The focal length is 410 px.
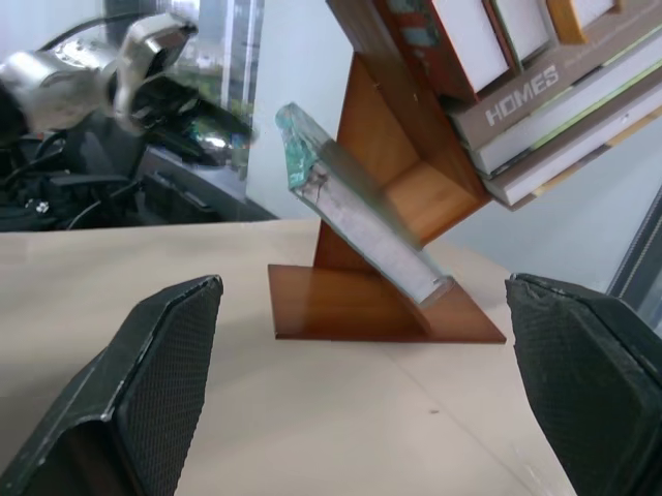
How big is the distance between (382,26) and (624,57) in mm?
198

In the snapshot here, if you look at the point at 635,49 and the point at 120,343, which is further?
the point at 635,49

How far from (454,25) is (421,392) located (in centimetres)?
30.6

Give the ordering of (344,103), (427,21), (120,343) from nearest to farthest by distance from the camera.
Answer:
(120,343), (427,21), (344,103)

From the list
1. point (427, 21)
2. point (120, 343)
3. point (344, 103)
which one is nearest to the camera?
point (120, 343)

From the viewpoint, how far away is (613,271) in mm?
687

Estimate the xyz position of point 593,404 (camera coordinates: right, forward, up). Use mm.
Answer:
(44, 67, -26)

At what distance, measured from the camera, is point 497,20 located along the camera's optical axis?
27.8 cm

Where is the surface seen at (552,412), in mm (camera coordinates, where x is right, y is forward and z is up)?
(44, 79, -33)

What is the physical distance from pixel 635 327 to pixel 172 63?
37.9 centimetres

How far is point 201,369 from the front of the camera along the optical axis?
87 millimetres

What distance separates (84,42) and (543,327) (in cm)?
42.2

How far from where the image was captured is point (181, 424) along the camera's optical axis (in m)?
0.075

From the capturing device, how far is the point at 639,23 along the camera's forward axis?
31.7 cm

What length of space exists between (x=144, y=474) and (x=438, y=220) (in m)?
0.391

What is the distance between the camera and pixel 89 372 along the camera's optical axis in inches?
2.50

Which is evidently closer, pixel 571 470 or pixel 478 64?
pixel 571 470

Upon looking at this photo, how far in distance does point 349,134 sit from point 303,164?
9.83 inches

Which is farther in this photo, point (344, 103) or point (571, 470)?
point (344, 103)

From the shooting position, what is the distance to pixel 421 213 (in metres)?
0.448

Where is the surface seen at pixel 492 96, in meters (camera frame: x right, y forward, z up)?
(0.134, 0.328, 0.122)

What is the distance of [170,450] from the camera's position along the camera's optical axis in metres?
0.069

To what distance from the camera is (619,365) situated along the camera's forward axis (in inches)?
2.44
